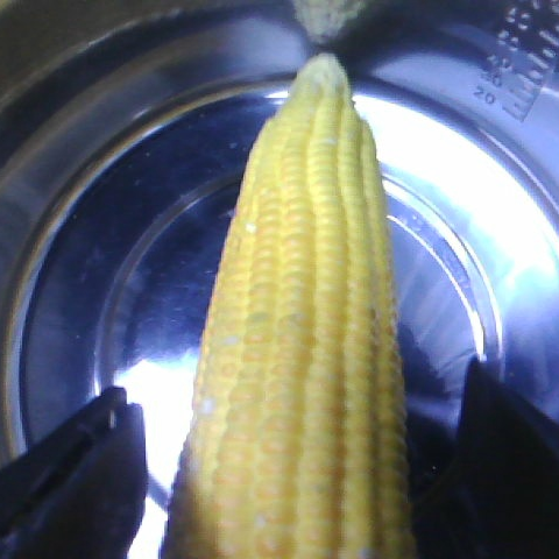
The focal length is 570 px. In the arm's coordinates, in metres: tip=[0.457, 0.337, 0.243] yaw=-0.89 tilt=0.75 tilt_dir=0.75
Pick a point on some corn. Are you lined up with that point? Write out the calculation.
Corn: at (304, 383)
Spot straight below the gripper: (302, 423)
Gap right in the image ≈ 0.002 m
Gap up in the image ≈ 0.004 m
Image right, in the arm's axes = (cos(yaw), sin(yaw)) = (cos(-0.89), sin(-0.89)) = (0.629, -0.777)
Image up, in the arm's axes = (-sin(yaw), cos(yaw)) = (0.777, 0.629)
Move = gap right × image right + gap up × image up = 0.002 × (0.629, -0.777) + 0.004 × (0.777, 0.629) = (0.004, 0.001) m
Goal = tip + move = (0.457, 0.337) + (0.004, 0.001) = (0.461, 0.338) m
Distance to move = √(0.004² + 0.001²) = 0.004 m
Lined up (within 0.02 m)? 0.004 < 0.02, so yes
